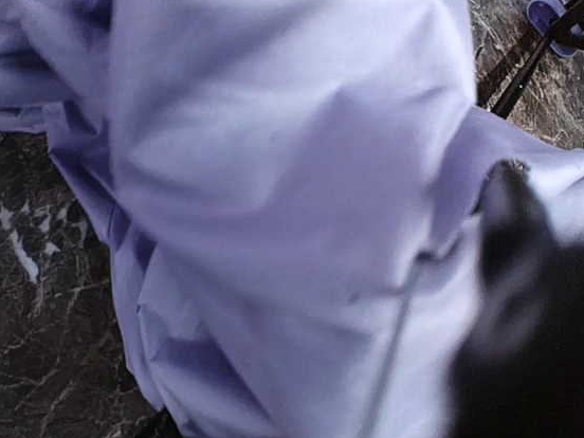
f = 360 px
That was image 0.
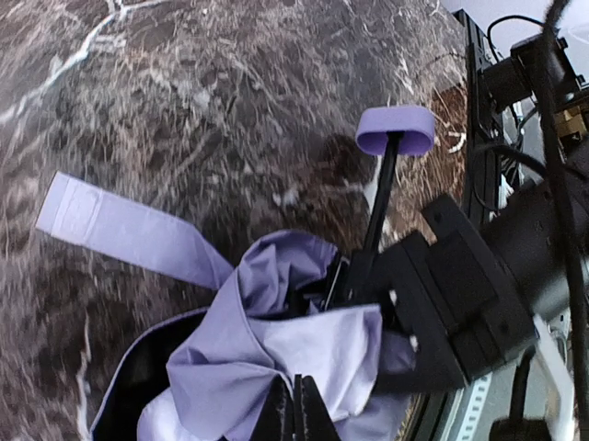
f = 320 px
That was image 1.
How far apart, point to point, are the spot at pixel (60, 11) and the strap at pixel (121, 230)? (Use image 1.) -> Estimated: 15.7 cm.
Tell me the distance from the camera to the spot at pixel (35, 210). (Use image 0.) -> Roughly 13.2 cm.
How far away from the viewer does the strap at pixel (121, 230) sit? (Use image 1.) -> The depth is 14.4 cm.
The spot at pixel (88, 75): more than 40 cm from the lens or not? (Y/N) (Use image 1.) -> N
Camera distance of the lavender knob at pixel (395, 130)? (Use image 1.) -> Somewhere near 18.0 cm.
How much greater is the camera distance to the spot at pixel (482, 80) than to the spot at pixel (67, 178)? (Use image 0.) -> The spot at pixel (482, 80) is 6.6 cm farther back.
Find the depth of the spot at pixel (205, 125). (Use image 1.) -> Looks like 17.4 cm.
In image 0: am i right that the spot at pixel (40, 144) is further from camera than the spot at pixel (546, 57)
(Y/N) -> N
